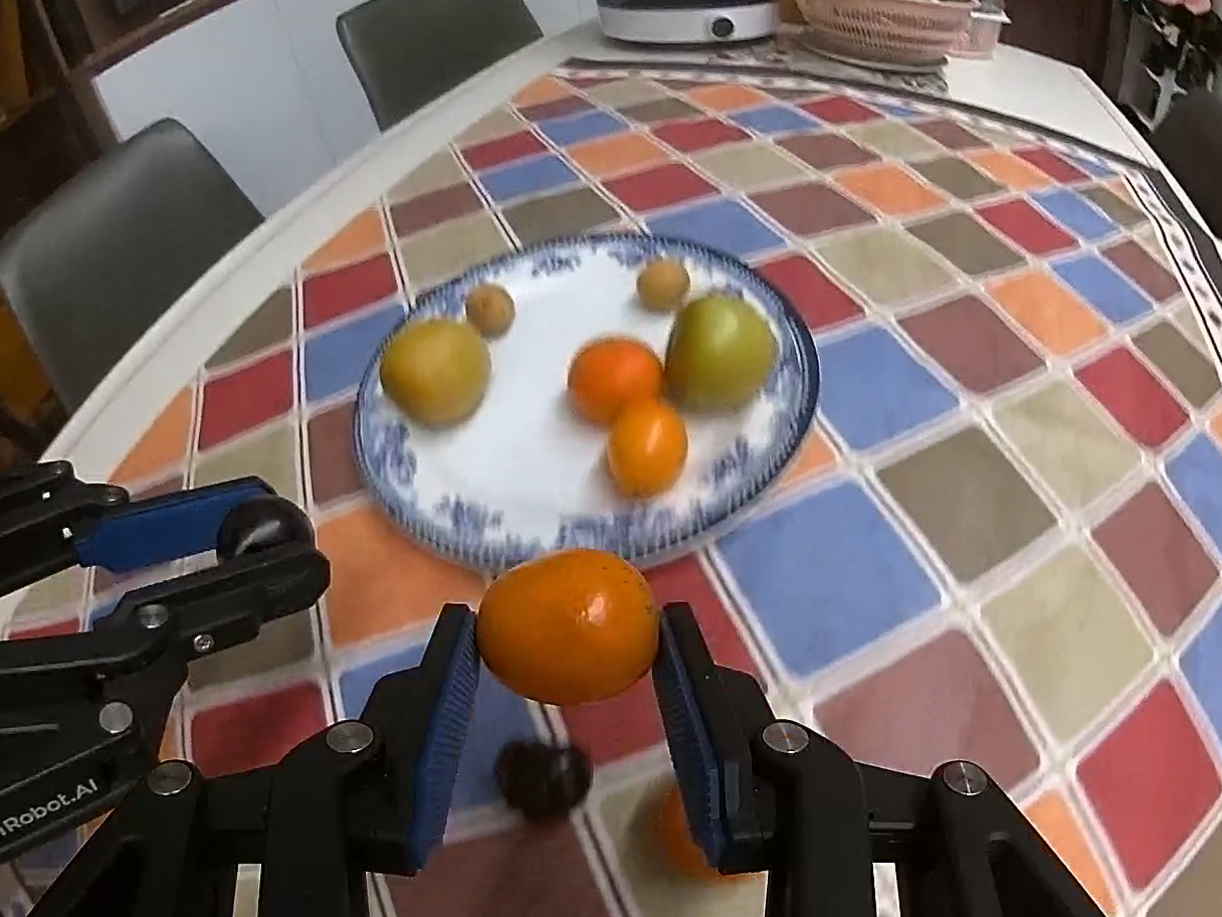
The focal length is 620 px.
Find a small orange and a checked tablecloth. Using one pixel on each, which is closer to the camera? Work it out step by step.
Small orange: at (569, 639), depth ≈ 10.8 cm
Checked tablecloth: at (1009, 467), depth ≈ 22.4 cm
Depths: 10.8 < 22.4
Closer: small orange
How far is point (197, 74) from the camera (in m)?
0.76
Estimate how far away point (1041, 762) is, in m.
0.15
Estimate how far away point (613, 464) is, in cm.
23.8
